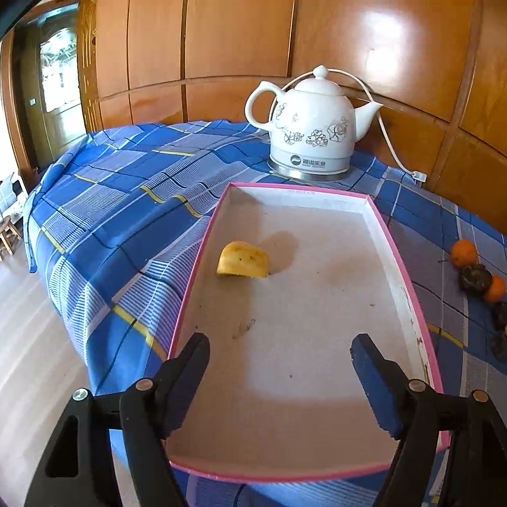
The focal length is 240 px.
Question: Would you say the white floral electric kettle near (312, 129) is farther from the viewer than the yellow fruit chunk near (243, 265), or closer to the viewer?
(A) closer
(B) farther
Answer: (B)

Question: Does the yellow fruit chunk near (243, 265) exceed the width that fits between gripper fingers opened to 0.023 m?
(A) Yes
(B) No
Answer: (A)

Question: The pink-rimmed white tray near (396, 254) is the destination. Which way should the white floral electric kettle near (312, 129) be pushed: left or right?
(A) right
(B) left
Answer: (A)

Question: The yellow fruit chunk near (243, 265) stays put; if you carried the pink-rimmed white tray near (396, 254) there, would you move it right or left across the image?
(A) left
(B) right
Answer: (A)

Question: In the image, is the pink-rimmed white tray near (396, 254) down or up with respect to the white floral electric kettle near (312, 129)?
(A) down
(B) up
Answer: (A)

